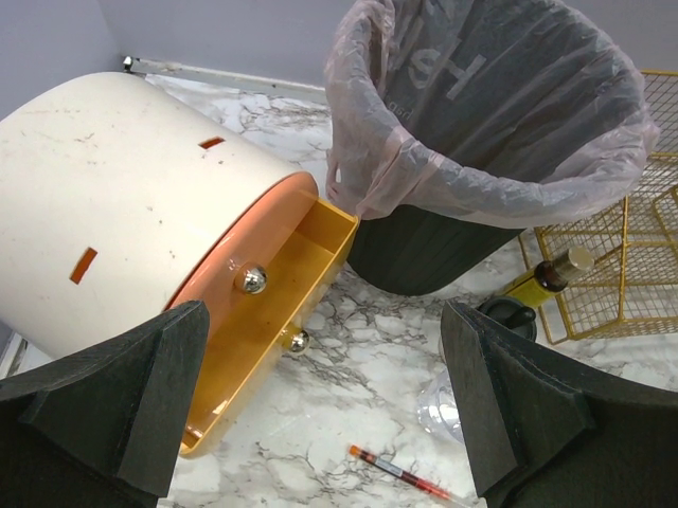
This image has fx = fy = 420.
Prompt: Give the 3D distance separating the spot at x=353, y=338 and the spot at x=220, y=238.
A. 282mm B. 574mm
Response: A. 282mm

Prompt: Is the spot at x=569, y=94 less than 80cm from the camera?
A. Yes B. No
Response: A. Yes

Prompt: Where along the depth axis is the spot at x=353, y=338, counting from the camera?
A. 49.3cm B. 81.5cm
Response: A. 49.3cm

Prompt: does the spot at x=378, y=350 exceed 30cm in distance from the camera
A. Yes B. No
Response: A. Yes

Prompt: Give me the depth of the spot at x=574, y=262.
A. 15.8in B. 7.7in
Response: A. 15.8in

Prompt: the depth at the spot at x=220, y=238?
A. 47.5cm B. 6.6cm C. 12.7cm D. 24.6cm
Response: D. 24.6cm

